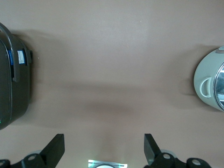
end effector tip to the cooker at x=12, y=80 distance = 418 mm
